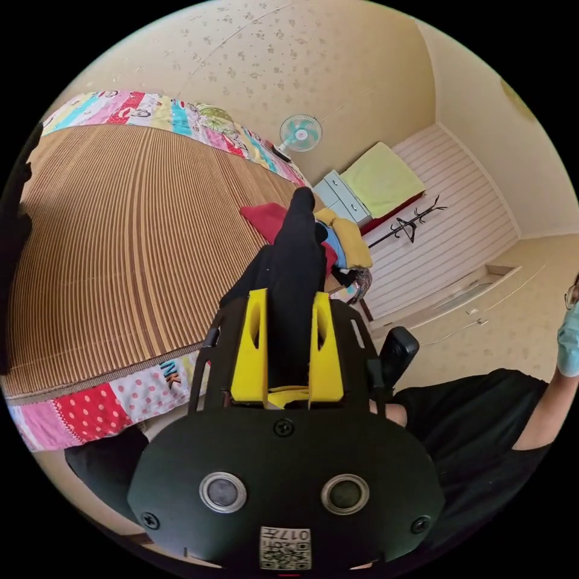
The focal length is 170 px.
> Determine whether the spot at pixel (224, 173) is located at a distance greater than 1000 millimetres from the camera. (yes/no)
no
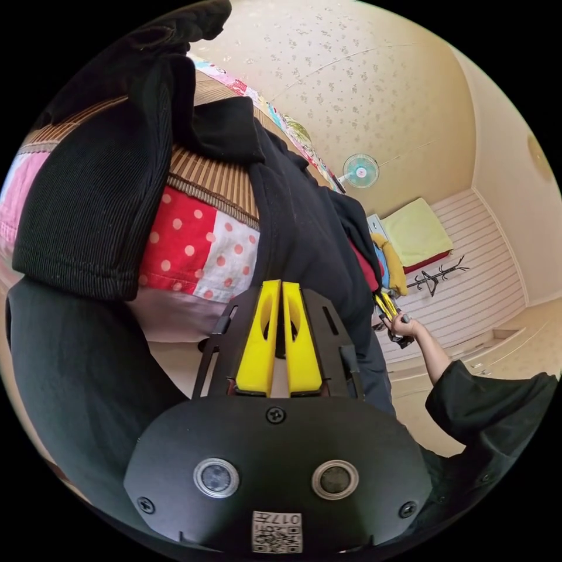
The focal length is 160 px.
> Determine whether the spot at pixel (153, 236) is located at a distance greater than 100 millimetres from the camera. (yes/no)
yes
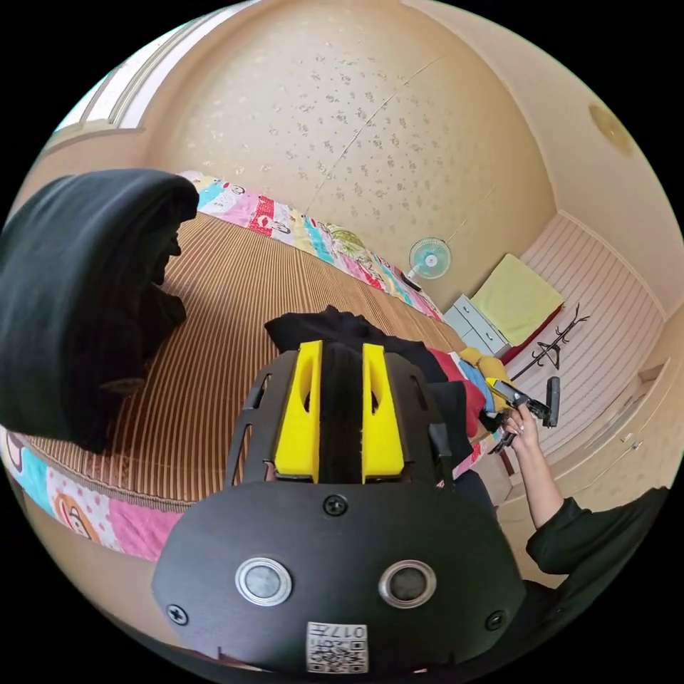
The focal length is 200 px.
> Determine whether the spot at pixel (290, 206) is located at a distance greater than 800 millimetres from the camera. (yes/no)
yes
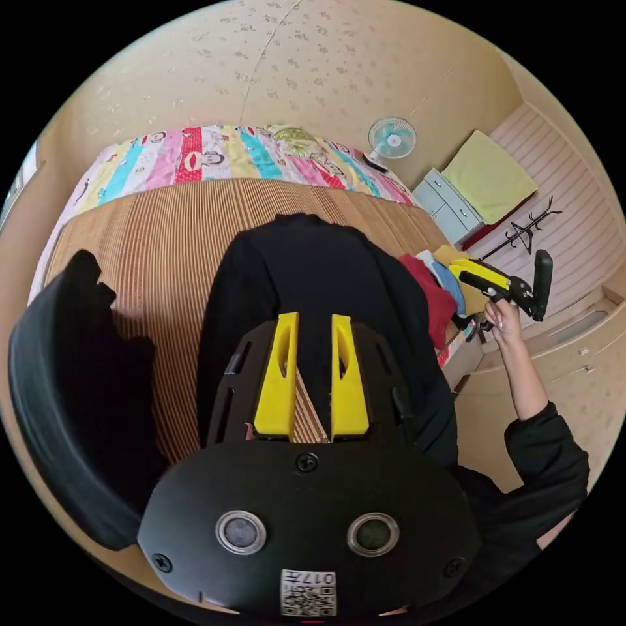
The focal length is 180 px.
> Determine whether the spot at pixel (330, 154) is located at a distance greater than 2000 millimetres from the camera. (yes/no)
no
